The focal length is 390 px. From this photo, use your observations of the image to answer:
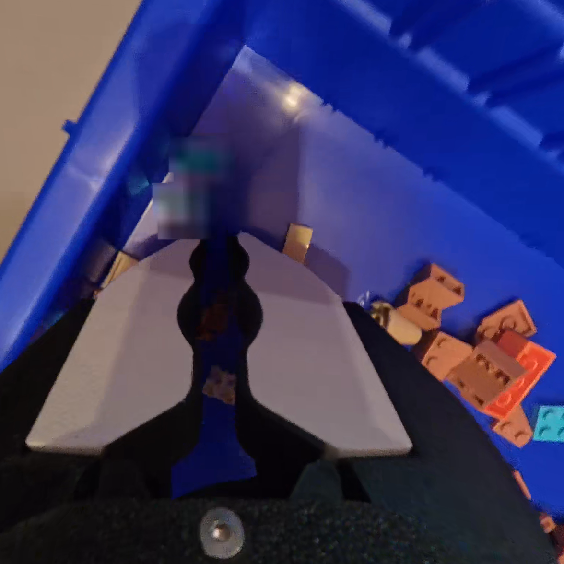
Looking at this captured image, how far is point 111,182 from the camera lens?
0.092 meters

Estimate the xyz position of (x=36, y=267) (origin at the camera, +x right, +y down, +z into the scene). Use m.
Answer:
(-0.065, -0.004, 0.092)

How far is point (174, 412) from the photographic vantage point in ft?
0.223

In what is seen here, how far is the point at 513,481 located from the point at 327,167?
110 mm

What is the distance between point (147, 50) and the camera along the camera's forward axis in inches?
3.37

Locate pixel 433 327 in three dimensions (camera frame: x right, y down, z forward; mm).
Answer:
(56, 17, 161)

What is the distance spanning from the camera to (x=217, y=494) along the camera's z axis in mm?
173

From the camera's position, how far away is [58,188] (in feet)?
0.293

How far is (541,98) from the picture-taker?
0.091 meters

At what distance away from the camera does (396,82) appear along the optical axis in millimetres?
109

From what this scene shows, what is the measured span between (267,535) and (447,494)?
2.9cm

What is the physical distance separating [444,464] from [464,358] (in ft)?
0.343

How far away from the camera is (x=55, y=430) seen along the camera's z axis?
2.40 inches

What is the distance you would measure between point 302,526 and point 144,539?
21 mm

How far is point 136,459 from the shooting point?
65mm

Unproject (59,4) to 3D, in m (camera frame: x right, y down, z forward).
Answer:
(-0.078, -0.097, 0.119)
